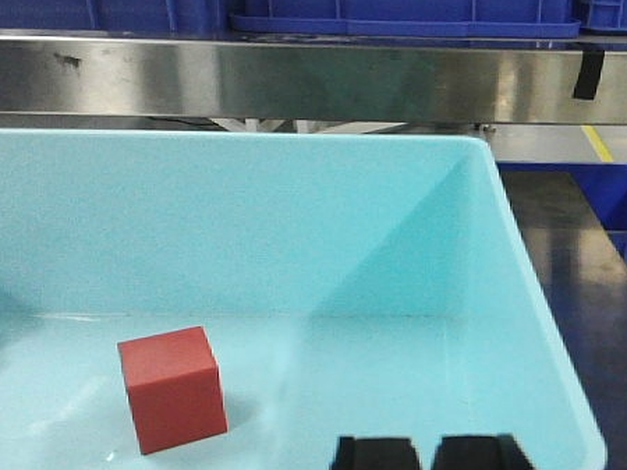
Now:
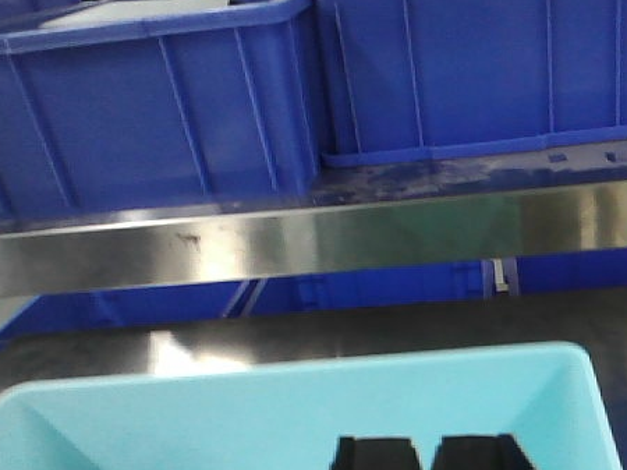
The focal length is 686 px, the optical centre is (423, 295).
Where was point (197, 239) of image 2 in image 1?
[77, 62]
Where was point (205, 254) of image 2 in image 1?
[86, 81]
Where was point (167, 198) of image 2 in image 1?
[48, 24]
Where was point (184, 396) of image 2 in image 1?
[39, 161]
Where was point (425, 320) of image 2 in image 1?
hidden
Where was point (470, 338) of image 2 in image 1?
hidden
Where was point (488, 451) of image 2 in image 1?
on the gripper
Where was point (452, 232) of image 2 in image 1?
[361, 85]
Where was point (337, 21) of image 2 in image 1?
out of view
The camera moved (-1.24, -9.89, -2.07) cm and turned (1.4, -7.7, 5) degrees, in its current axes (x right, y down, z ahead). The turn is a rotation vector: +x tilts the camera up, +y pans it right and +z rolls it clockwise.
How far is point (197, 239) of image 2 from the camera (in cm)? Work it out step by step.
Same point in image 1: (77, 62)
Lens distortion: small
Without the rotation = (77, 62) rotated by (-1.4, 7.7, -5) degrees = (171, 118)
Disparity in y = 118 - 239 = -121 px
Pixels from centre = 118 - 295 = -177 px
Depth = (focal length * move down - pixels from centre * move ahead) / disparity = (686 * (-9.89) - (-177) * (-2.07)) / (-121) = (-6784.54 - 366.39) / (-121) = -7150.93 / (-121) = 59.1 cm
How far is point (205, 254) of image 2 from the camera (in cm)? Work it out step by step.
Same point in image 1: (86, 81)
Lens distortion: small
Without the rotation = (86, 81) rotated by (-1.4, 7.7, -5) degrees = (180, 135)
Disparity in y = 135 - 254 = -119 px
Pixels from centre = 135 - 295 = -160 px
Depth = (focal length * move down - pixels from centre * move ahead) / disparity = (686 * (-9.89) - (-160) * (-2.07)) / (-119) = (-6784.54 - 331.2) / (-119) = -7115.74 / (-119) = 59.8 cm
